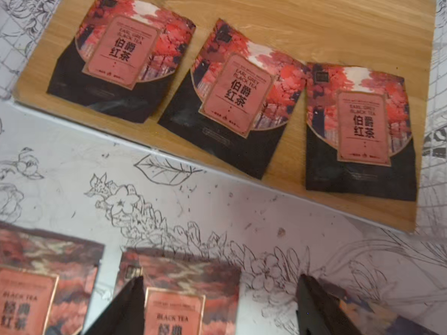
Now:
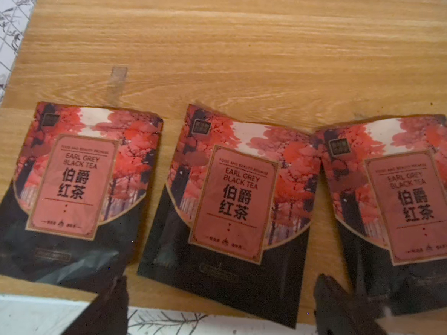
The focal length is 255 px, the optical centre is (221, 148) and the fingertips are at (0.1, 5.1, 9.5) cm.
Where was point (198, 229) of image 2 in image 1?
[207, 105]
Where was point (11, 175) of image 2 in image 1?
[73, 34]
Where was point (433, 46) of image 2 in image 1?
[411, 28]
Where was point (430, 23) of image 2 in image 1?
[414, 12]
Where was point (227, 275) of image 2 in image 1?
[222, 139]
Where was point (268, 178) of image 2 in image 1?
[266, 84]
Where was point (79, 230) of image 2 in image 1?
[122, 81]
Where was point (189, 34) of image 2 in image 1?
out of view
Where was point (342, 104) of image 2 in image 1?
[332, 51]
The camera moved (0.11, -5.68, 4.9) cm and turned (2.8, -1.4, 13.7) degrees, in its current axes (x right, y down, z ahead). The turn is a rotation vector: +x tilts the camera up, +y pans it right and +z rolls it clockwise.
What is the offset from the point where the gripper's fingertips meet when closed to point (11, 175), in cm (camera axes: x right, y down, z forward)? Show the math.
Match in image 1: (73, 34)
Lens distortion: small, but non-square pixels can throw off triangulation
Depth by eye ≈ 14.4 cm
Right of the camera = (x - centre x) · depth / focal length = (11 - 221) · 14.4 / 255 = -11.9 cm
Down from the camera = (y - centre y) · depth / focal length = (175 - 148) · 14.4 / 255 = 1.5 cm
From the fingertips = (right, down, depth) - fingertips = (-11.9, 1.5, 14.4) - (0.1, 5.1, 9.5) = (-12.0, -3.6, 4.9) cm
Between the fingers? no
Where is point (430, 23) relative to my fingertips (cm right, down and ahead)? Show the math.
Match in image 1: (414, 12)
Lens distortion: small
With the camera's turn undone = (414, 12) rotated by (-2.8, 1.4, -13.7) degrees = (382, -16)
Parallax in x = 382 - 430 = -48 px
Pixels from centre = 382 - 221 = 161 px
Depth = (focal length · move right - pixels from centre · move ahead) / parallax = (255 · 0.11 - 161 · 4.9) / (-48) = (28.05 - 788.9) / (-48) = -760.85 / (-48) = 15.9 cm
Right of the camera ≈ 13.1 cm
Down from the camera ≈ -7.3 cm
From the fingertips = (right, down, depth) - fingertips = (13.1, -7.3, 15.9) - (0.1, 5.1, 9.5) = (13.0, -12.4, 6.4) cm
Between the fingers? no
